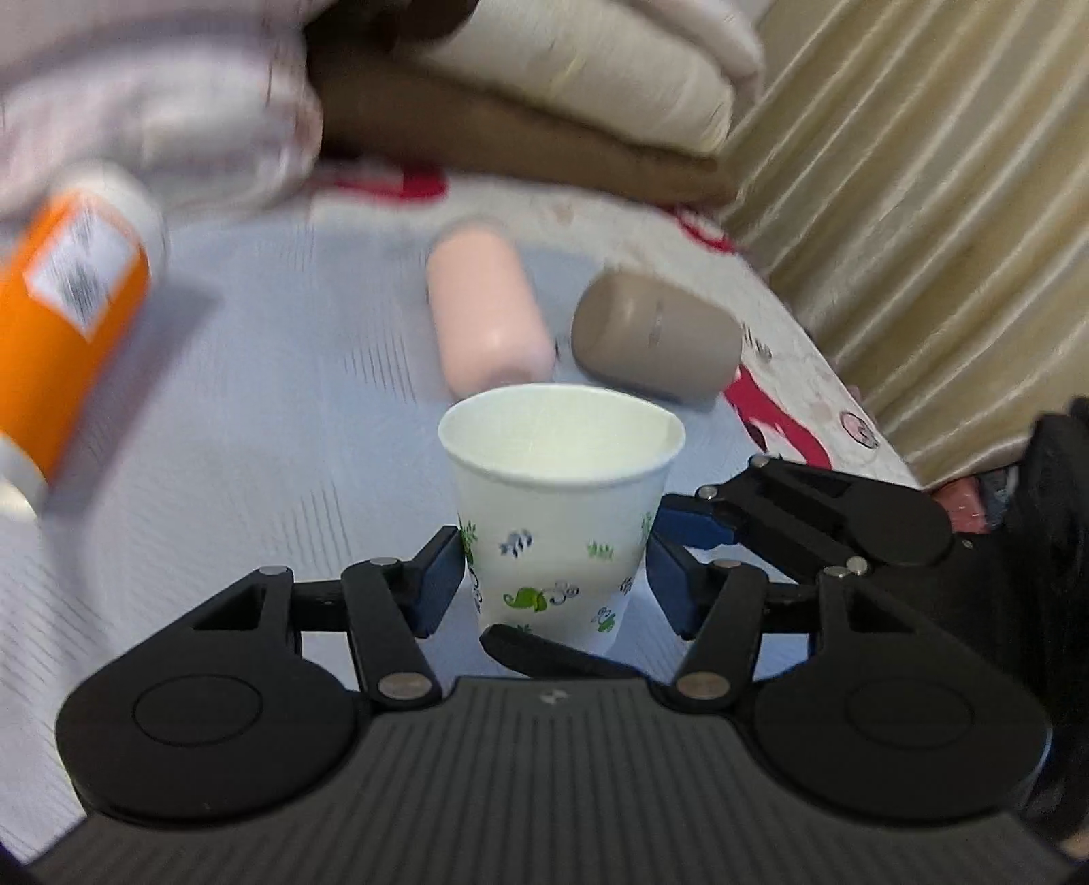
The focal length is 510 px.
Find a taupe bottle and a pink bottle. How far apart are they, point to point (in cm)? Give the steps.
Taupe bottle: pixel (654, 340), depth ≈ 31.5 cm
Pink bottle: pixel (486, 314), depth ≈ 25.7 cm
Difference in the image plane ≈ 9.9 cm
Depth difference = 31.5 - 25.7 = 5.8 cm
Total distance = √(difference in the image plane² + depth difference²) = √(9.9² + 5.8²) = 11.5 cm
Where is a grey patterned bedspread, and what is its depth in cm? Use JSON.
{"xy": [271, 422], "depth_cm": 21.5}
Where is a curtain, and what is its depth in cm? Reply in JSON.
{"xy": [918, 204], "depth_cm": 75.2}
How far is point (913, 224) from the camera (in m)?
0.77
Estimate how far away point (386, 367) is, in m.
0.27
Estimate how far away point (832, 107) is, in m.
0.88
